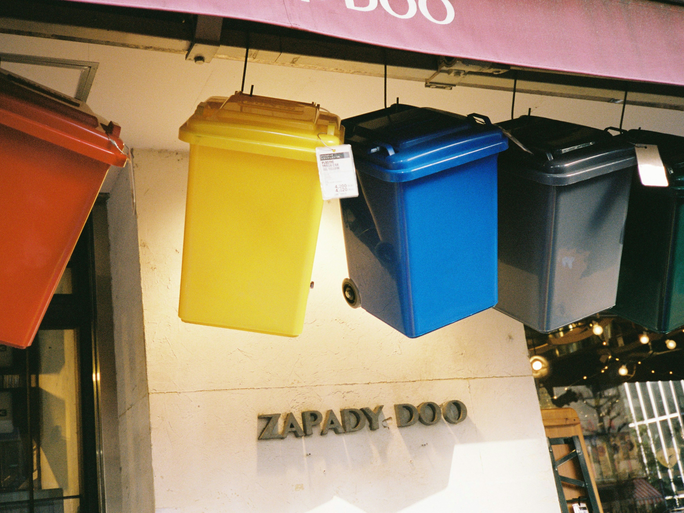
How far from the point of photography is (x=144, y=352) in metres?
2.40

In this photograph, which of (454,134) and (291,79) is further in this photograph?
(291,79)

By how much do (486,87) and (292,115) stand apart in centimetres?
78

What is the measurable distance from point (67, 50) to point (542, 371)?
4.44m

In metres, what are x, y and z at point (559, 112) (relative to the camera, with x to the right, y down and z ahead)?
(1.02, -0.67, 2.70)

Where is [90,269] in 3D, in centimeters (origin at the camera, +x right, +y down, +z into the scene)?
(-141, 7, 324)

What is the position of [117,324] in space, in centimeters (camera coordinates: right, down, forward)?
(-113, 34, 292)

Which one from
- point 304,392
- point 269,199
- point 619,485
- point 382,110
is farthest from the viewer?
point 619,485

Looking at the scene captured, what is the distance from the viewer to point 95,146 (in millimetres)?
1372

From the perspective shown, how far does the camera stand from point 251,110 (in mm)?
1596

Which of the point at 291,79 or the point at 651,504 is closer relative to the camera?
the point at 291,79

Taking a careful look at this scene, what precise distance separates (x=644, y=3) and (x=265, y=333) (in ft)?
4.89

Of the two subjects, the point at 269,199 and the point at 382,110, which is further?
the point at 382,110

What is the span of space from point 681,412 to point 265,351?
177 inches

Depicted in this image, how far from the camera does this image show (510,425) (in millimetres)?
2825

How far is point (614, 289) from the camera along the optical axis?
80.9 inches

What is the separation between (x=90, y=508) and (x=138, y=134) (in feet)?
6.35

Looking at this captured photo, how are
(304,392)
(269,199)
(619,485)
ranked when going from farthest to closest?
(619,485), (304,392), (269,199)

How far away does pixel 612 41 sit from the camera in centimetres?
165

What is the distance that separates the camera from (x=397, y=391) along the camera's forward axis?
8.86 ft

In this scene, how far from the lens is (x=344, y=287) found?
6.64 ft

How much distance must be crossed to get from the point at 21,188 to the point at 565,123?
174cm

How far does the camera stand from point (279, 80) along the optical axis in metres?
2.17
